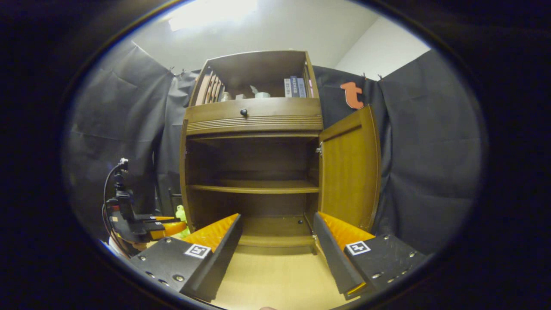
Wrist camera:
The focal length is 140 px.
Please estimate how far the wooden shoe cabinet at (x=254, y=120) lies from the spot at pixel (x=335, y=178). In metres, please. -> Roughly 0.365 m.
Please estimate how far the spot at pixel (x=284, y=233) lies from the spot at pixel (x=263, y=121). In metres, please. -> Roughly 0.634 m.
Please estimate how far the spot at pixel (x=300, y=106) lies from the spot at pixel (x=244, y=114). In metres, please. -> Roughly 0.224 m.
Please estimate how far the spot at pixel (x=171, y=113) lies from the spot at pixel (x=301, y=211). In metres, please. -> Roughly 1.236 m.
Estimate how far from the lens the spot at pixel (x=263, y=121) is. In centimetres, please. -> I'd estimate 49.6 cm.
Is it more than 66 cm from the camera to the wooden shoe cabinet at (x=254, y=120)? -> No
